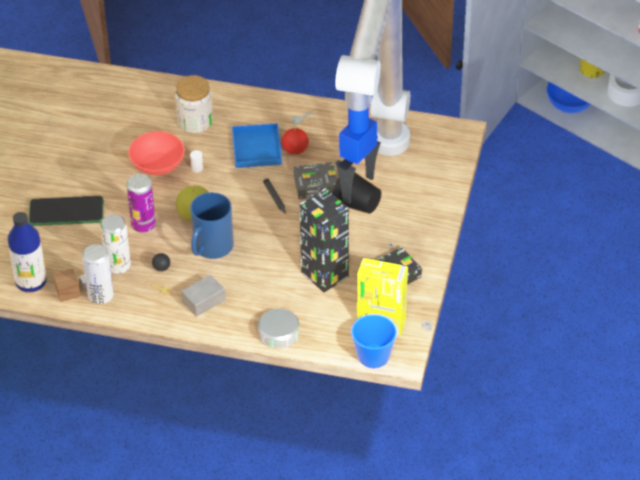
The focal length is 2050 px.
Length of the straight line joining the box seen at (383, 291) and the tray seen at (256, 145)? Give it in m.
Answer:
about 0.62 m
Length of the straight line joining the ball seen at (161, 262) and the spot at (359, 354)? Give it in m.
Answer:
about 0.48 m
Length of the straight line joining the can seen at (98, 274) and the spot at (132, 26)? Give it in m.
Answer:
about 1.88 m
